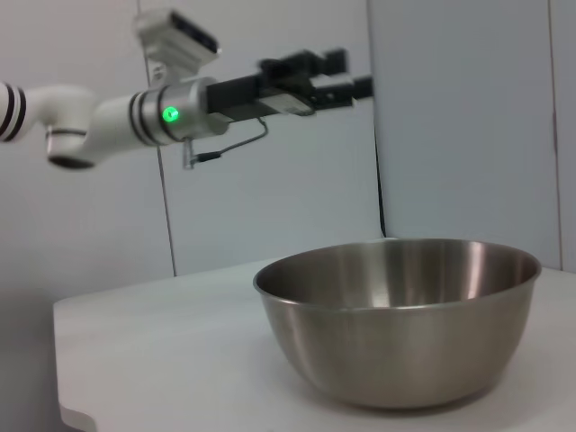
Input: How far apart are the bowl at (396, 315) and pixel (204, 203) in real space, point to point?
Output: 60.9 centimetres or so.
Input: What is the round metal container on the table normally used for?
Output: It is normally used for mixing or holding food ingredients.
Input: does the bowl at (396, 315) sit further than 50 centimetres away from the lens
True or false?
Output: false
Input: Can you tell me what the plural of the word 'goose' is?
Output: Geese
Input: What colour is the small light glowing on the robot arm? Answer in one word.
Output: Green
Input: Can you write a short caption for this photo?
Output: A robot arm reaches out above a white table with a shiny metal bowl on it.
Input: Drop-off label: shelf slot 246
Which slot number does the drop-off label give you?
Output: Slot 246
